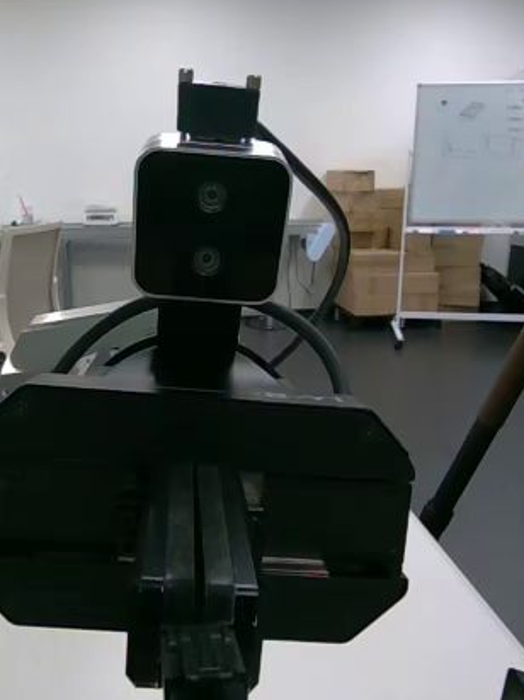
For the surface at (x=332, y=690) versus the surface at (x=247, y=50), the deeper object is the surface at (x=247, y=50).
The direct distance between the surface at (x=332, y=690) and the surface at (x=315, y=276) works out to 4.97 m.
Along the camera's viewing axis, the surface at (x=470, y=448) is 1.14 m out.
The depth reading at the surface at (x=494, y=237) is 5.45 m.
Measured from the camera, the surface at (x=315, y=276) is 5.48 m away.
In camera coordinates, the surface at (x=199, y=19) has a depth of 4.76 m.
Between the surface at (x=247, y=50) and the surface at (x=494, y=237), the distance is 2.39 m.
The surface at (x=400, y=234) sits 5.18 m from the camera.
